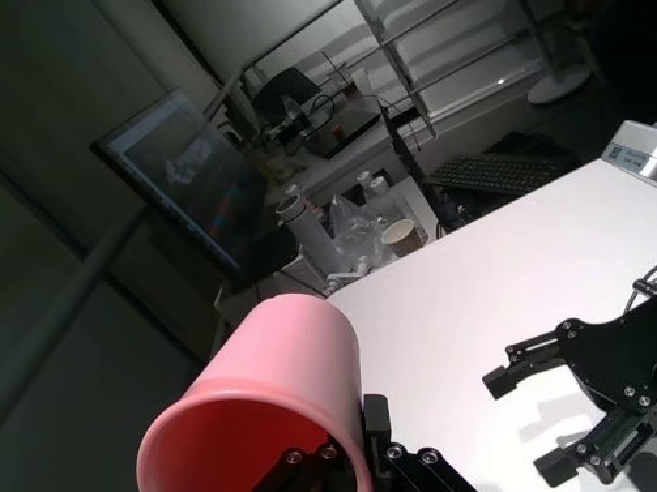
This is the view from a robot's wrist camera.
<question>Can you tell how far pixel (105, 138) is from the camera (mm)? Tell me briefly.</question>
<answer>It's 906 millimetres away.</answer>
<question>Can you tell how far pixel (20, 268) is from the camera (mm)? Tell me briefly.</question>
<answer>It's 1092 millimetres away.</answer>
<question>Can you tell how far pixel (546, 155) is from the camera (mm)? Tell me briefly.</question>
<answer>It's 1141 millimetres away.</answer>
